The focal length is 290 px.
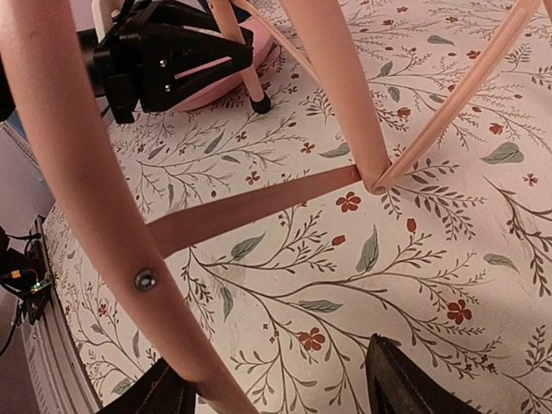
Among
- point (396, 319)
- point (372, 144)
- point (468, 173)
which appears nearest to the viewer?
point (372, 144)

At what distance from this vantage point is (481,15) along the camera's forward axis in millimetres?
235

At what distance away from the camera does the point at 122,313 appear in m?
0.248

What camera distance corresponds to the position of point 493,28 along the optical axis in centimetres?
21.9

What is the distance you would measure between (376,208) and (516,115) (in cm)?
14.1

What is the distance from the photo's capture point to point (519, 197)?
0.144 meters

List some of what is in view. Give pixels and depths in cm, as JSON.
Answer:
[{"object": "round pink disc", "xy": [226, 86], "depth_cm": 33.6}, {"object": "leg", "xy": [95, 190], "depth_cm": 4.2}]

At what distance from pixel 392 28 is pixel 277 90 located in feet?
0.523

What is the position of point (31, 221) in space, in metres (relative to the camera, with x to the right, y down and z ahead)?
(-0.582, 0.038, 0.527)

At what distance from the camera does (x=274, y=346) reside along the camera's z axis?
173 millimetres

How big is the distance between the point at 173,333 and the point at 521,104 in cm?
26.9

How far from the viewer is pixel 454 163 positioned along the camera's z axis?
17.8cm

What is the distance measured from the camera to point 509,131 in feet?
0.547

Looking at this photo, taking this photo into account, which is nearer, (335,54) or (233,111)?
(335,54)

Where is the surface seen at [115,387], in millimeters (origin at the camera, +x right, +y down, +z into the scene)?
(-150, 169, 207)

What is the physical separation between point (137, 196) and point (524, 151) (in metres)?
0.393

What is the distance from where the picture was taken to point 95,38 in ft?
0.532

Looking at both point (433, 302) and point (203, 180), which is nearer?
point (433, 302)
